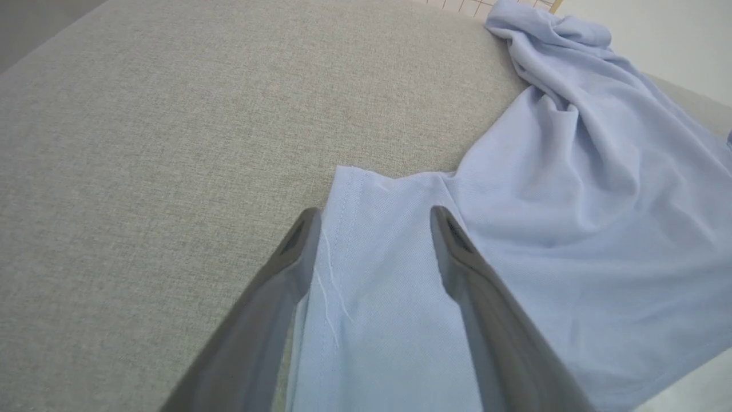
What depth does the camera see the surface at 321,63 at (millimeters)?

242 millimeters

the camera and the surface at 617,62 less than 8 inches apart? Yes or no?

no

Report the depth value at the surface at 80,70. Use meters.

0.206 meters

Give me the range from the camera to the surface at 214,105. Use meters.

0.201 meters

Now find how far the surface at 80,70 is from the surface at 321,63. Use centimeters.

18.8 centimeters

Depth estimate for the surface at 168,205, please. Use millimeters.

161 millimeters

